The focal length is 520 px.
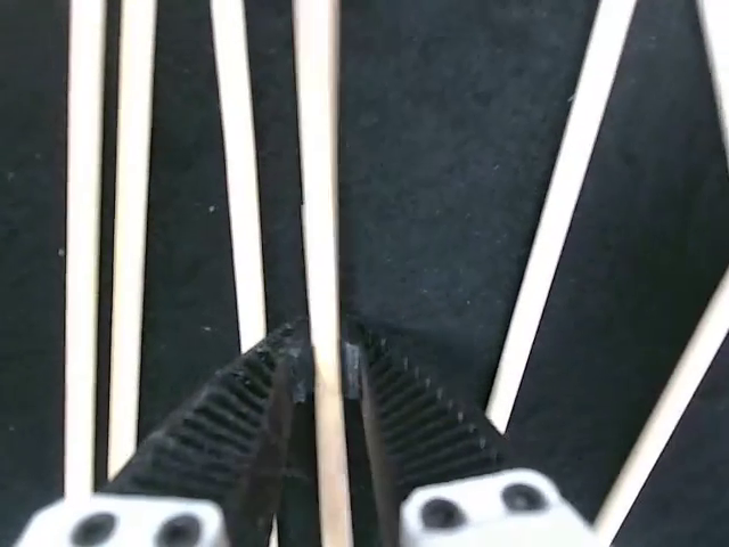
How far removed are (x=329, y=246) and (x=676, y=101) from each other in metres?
0.080

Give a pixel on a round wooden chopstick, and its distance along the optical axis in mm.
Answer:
(317, 171), 107 mm

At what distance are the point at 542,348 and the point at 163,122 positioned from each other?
98 millimetres

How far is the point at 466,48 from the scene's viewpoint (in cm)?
10.4

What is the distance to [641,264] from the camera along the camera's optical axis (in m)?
0.120

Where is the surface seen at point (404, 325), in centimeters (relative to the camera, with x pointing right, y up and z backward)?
(1.1, -1.4, -11.9)

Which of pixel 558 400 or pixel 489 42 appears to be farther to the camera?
pixel 558 400

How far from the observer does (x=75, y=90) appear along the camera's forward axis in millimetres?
99

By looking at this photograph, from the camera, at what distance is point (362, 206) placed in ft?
0.363

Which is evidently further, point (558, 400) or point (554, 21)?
point (558, 400)

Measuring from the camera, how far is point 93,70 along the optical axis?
0.099 metres

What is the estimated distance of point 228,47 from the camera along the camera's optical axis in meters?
0.099

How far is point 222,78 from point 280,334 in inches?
2.12

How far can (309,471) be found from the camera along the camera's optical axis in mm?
128

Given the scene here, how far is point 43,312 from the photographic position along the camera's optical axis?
0.364 ft

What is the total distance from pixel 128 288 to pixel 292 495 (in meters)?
0.064

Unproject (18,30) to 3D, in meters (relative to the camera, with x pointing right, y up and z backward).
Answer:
(-0.063, 0.044, -0.096)
